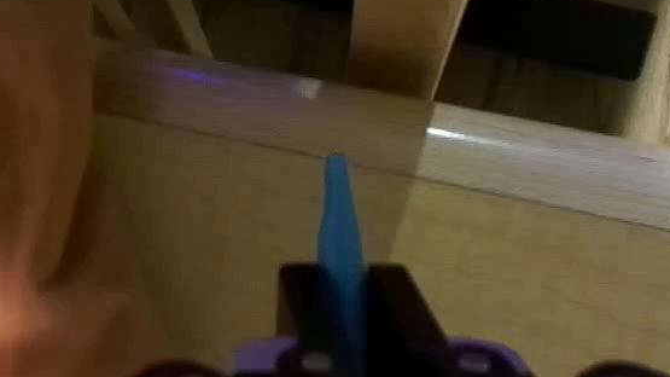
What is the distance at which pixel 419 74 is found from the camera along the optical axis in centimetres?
31.6

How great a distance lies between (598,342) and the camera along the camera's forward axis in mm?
274

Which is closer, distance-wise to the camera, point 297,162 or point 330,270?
point 330,270

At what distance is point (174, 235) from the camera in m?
0.28

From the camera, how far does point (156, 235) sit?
0.28 meters

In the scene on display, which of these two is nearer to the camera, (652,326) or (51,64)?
(51,64)

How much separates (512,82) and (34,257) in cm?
94.1

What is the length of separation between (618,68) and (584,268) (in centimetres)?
83.7

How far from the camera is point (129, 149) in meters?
0.28

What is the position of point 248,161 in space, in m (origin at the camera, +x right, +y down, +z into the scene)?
(-0.027, -0.009, 0.278)

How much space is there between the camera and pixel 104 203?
10.46 inches

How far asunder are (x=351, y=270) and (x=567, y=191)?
13.0 centimetres

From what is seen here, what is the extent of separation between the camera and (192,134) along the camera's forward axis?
27.9 cm

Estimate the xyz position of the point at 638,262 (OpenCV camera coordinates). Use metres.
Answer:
(0.086, 0.022, 0.275)

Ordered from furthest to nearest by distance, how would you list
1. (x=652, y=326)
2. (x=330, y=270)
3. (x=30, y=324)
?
(x=652, y=326) > (x=30, y=324) > (x=330, y=270)

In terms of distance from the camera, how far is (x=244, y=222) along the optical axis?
0.907ft

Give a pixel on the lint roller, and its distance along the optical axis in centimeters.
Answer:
(342,241), 16.9 centimeters
